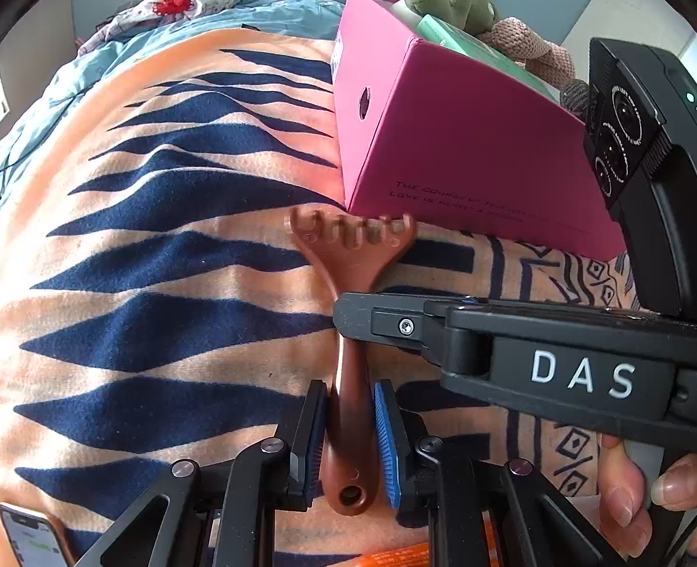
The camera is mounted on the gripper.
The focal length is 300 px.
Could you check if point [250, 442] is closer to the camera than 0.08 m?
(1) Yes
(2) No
2
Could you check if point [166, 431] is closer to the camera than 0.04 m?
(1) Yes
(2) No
2
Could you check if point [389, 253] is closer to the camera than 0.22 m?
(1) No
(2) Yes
2
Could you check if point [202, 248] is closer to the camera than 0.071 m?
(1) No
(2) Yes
1
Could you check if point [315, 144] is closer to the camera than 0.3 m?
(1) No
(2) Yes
2
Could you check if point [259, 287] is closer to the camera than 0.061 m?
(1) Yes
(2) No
2
